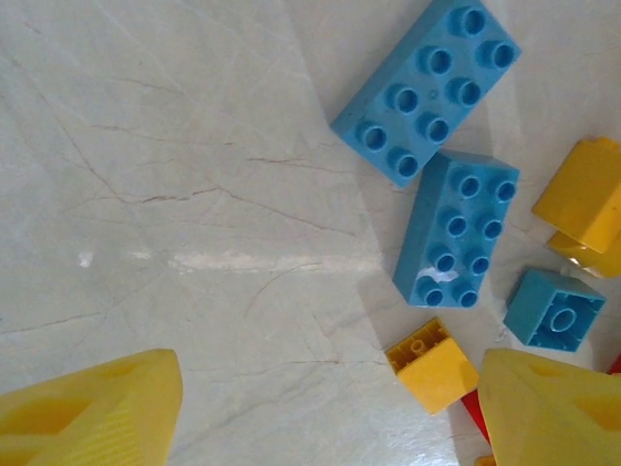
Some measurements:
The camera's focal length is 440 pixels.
To drag the blue lego @ (x=467, y=189) toward the centre of the photo, which way should it be pulled, right or left?
Left.
If someone looks at this photo as it is, which side, right or left, should they search for the yellow brick @ (x=427, y=361)?
Right.
If the blue lego @ (x=467, y=189) were nudged toward the picture's centre line, which way would it travel, left or right?
Left.
